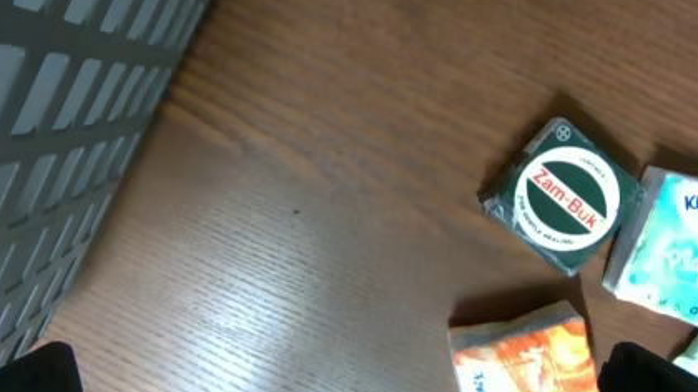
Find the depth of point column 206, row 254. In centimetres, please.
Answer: approximately 32.9 cm
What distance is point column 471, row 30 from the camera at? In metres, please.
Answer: approximately 0.308 m
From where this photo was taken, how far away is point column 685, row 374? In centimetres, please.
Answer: approximately 8.0 cm
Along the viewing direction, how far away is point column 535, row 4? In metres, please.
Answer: approximately 0.305 m
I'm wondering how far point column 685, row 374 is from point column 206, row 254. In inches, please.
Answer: approximately 11.2 in
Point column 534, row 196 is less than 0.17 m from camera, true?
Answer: no
